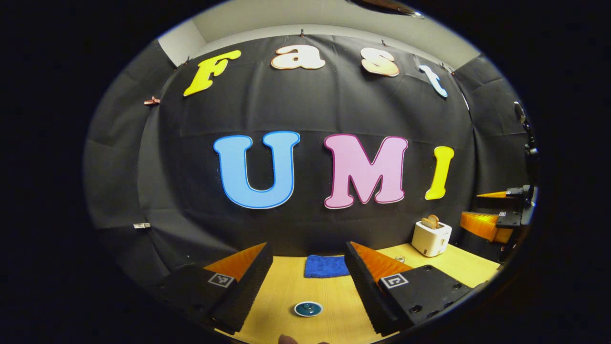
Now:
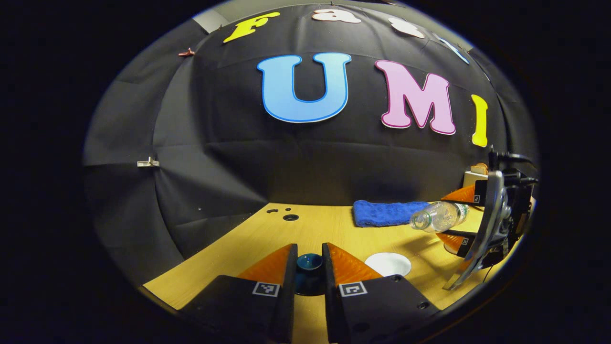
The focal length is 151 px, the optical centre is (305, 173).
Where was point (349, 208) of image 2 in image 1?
[305, 259]
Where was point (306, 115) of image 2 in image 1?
[259, 203]
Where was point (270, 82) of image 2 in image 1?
[226, 168]
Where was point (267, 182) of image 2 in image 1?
[237, 240]
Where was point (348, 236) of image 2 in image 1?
[297, 284]
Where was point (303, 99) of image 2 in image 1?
[256, 188]
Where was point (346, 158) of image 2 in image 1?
[295, 230]
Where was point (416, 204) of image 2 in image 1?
hidden
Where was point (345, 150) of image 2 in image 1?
[293, 225]
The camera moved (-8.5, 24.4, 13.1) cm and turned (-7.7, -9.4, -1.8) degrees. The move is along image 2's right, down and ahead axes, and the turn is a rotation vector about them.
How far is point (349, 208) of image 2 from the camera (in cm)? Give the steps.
Same point in image 1: (305, 259)
Lens distortion: too large to triangulate
Depth ≈ 56.8 cm
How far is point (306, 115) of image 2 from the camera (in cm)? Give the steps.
Same point in image 1: (259, 203)
Lens distortion: too large to triangulate
Depth ≈ 44.0 cm
